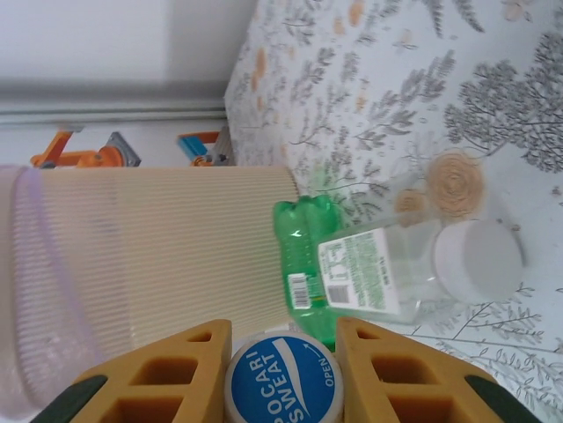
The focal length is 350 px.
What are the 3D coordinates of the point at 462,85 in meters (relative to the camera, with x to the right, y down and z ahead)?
(0.101, -0.070, 0.193)

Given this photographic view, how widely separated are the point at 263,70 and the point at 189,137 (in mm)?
322

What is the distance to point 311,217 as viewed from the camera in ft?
1.027

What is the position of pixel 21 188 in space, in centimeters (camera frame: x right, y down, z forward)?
(-23.7, -2.0, 31.2)

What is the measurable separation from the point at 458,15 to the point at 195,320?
314mm

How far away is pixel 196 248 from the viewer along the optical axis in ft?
1.134

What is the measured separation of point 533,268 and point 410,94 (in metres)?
0.128

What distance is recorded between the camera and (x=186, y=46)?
2.025 feet

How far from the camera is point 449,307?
22.1cm

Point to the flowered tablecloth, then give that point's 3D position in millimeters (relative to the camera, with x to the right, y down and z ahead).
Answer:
(396, 70), at (79, -97, 240)

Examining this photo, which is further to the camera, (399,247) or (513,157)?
(399,247)

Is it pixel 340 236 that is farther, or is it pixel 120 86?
pixel 120 86

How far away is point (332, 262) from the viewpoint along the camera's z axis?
0.272 m

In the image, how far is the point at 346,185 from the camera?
31.8cm

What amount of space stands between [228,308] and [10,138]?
575 mm

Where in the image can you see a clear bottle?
(413,272)

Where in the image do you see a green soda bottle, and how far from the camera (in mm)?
(303, 256), 308 mm

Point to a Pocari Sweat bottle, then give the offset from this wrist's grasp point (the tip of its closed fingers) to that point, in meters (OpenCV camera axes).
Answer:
(283, 391), offset (0.000, 0.004, -0.021)

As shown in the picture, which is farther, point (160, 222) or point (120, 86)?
point (120, 86)

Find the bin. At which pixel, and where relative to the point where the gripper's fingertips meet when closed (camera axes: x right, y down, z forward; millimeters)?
(149,264), offset (-125, 17, 231)

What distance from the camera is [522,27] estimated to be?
0.160 m

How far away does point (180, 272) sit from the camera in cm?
33.4
